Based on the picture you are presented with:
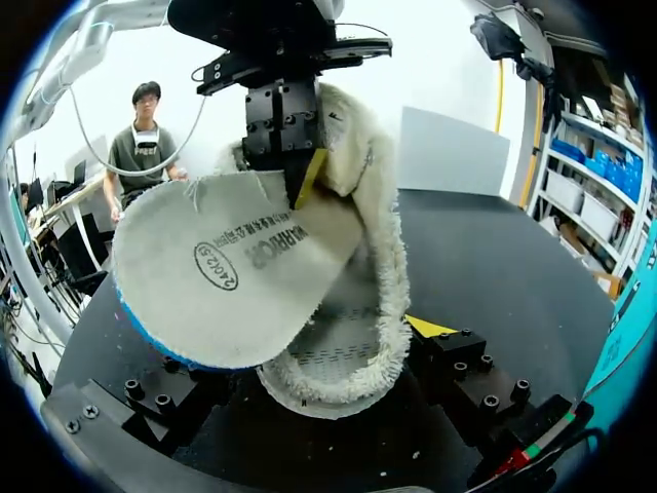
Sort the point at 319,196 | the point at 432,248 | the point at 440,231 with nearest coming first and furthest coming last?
the point at 319,196, the point at 432,248, the point at 440,231

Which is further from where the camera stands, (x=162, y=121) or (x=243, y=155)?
(x=162, y=121)

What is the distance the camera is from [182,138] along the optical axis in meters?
1.19

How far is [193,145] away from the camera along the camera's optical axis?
1.27 m

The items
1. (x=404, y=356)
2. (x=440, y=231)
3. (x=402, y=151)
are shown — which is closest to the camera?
(x=404, y=356)

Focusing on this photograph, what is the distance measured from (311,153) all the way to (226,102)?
1.54 metres

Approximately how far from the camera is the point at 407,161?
1.050ft

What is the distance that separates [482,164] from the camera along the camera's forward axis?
335mm

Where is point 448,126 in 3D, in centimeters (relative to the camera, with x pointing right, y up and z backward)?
(20.2, 19.7, -28.8)

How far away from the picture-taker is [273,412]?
7.8 centimetres

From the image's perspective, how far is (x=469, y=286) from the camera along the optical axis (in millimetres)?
153

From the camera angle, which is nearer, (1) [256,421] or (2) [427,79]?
(1) [256,421]

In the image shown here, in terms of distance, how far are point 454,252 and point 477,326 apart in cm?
9.3

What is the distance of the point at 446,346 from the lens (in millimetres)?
62

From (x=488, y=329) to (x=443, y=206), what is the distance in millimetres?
222

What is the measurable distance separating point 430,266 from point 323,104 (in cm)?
15.3

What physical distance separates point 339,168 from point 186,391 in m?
0.13

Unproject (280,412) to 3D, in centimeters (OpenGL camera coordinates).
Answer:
(-2.3, -8.1, -7.9)

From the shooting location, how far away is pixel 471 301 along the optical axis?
13.8cm

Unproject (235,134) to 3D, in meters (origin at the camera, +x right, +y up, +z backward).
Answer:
(-0.660, 0.773, -1.296)

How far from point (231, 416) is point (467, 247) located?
25.2 cm

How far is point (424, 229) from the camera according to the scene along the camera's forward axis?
9.05 inches

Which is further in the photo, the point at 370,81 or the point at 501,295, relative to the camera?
the point at 370,81
